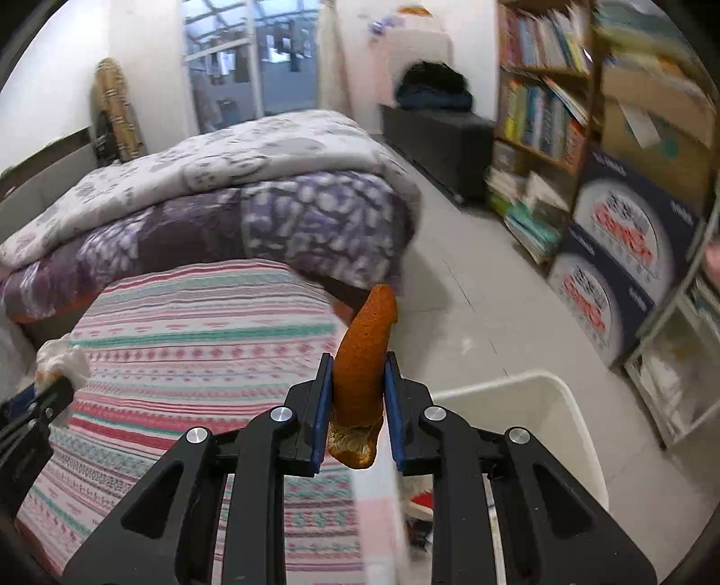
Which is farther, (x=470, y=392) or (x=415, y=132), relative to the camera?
(x=415, y=132)

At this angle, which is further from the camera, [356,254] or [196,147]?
[196,147]

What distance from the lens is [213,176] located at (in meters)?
0.48

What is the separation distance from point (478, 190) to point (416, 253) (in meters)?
0.49

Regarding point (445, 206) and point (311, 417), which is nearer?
point (311, 417)

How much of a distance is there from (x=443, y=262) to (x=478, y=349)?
0.35 meters

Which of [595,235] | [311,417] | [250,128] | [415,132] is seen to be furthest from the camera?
[415,132]

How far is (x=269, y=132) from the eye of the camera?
0.90m

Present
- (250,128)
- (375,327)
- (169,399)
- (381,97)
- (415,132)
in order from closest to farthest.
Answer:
1. (375,327)
2. (169,399)
3. (250,128)
4. (415,132)
5. (381,97)

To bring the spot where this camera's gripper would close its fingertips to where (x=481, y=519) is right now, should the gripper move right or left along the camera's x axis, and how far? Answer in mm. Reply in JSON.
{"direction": "right", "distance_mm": 23}

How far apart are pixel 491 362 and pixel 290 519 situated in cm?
54.6

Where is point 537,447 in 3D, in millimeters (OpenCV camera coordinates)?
(46, 40, 53)

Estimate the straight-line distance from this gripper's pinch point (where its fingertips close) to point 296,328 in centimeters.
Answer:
22.5

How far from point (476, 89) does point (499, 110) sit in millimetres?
727

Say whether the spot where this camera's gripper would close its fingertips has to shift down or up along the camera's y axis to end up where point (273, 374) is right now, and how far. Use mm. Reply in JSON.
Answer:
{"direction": "down", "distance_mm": 52}

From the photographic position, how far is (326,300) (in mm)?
414

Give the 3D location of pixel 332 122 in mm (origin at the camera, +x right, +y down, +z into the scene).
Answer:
(-107, -655, 909)

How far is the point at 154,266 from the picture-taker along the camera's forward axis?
45.3 centimetres

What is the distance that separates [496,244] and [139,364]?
1.07 m

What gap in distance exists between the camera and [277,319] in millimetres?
350

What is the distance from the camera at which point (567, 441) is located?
8.69 inches

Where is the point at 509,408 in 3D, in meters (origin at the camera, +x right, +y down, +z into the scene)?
(0.181, 0.139, 0.281)

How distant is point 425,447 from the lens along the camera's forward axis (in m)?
0.06

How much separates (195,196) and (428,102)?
1458 mm

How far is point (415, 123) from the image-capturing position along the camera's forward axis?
4.369ft

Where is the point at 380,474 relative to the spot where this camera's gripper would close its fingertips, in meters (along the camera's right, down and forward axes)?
(0.016, 0.121, 0.077)

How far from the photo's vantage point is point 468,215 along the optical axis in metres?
1.10
